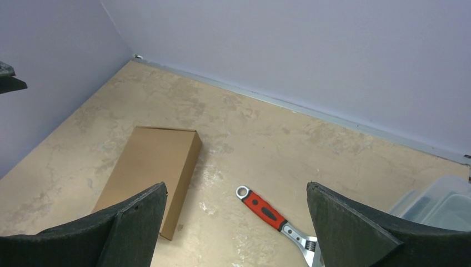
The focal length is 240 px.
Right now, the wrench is 403 mm from the gripper tips.
